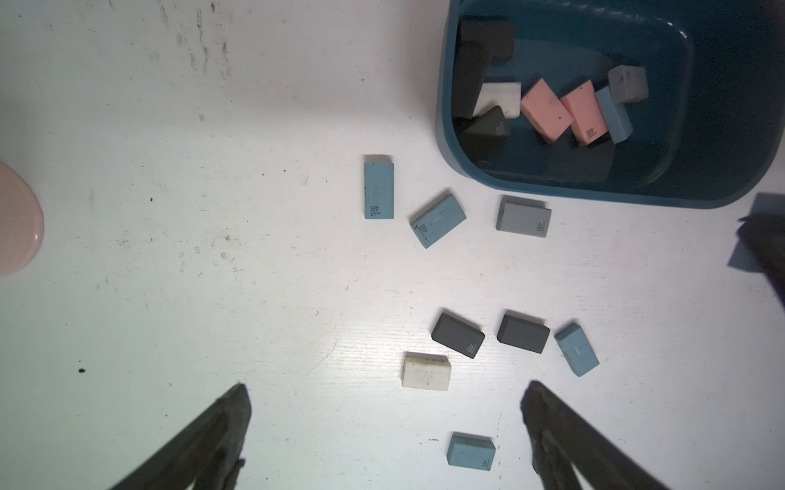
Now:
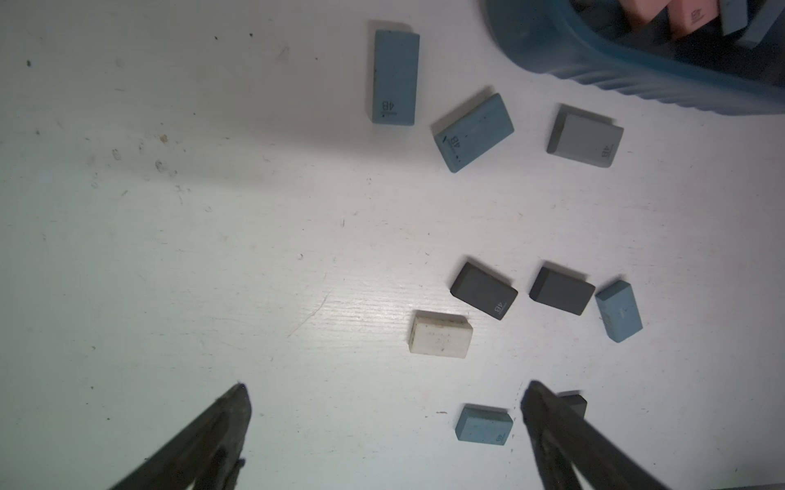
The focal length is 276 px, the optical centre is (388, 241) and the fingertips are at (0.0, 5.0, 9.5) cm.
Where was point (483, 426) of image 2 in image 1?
[469, 452]
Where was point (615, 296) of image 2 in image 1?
[569, 336]
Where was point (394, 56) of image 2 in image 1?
[377, 177]
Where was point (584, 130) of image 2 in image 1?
[520, 213]
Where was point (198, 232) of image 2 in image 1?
[246, 298]
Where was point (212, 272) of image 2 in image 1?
[254, 326]
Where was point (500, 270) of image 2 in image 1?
[470, 318]
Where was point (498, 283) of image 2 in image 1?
[468, 328]
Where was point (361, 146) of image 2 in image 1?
[357, 235]
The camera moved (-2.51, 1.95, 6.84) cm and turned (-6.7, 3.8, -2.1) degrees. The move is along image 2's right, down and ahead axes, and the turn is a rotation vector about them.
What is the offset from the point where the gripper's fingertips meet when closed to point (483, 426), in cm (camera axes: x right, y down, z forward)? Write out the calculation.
Same point in image 1: (469, 452)
Lens distortion: small
Without the rotation = (469, 452) rotated by (6.7, -3.8, 2.1) degrees = (438, 404)
Disparity in x = 438 - 483 = -45 px
Pixels from centre = 438 - 388 = 50 px
Depth = (focal length * move right - pixels from centre * move ahead) / disparity = (276 * (-2.51) - 50 * 6.84) / (-45) = (-692.76 - 342) / (-45) = -1034.76 / (-45) = 23.0 cm
Right of the camera ≈ 8.0 cm
Down from the camera ≈ 14.4 cm
From the fingertips = (right, down, depth) - fingertips = (8.0, 14.4, 23.0) - (0.0, 5.0, 9.5) = (8.0, 9.4, 13.5) cm
Would the fingertips close on that exact spot? no
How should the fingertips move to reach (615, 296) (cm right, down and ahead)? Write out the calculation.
Same point in image 1: (569, 336)
Lens distortion: small
Without the rotation = (569, 336) rotated by (6.7, -3.8, 2.1) degrees = (536, 304)
Disparity in x = 536 - 615 = -79 px
Pixels from centre = 536 - 388 = 148 px
Depth = (focal length * move right - pixels from centre * move ahead) / disparity = (276 * (-2.51) - 148 * 6.84) / (-79) = (-692.76 - 1012.32) / (-79) = -1705.08 / (-79) = 21.6 cm
Right of the camera ≈ 17.9 cm
Down from the camera ≈ 4.0 cm
From the fingertips = (right, down, depth) - fingertips = (17.9, 4.0, 21.6) - (0.0, 5.0, 9.5) = (17.9, -1.0, 12.1) cm
Would the fingertips close on that exact spot? no
